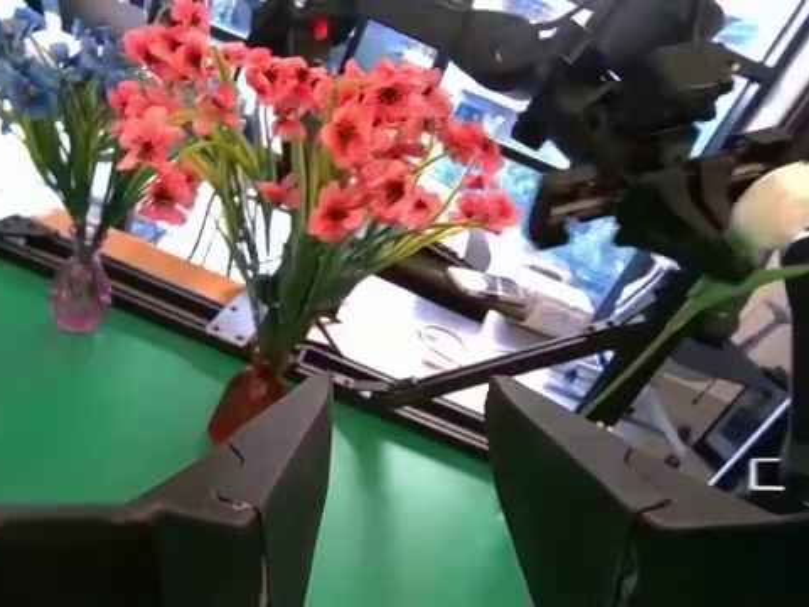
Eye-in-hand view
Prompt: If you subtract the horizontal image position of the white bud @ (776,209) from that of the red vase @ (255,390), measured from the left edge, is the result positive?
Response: No.

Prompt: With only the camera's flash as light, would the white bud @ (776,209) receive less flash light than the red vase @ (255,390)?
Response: No.

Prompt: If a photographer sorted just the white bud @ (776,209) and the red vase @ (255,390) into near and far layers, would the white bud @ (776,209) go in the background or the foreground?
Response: The foreground.

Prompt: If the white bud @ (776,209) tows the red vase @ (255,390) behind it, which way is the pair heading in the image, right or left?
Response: Right.

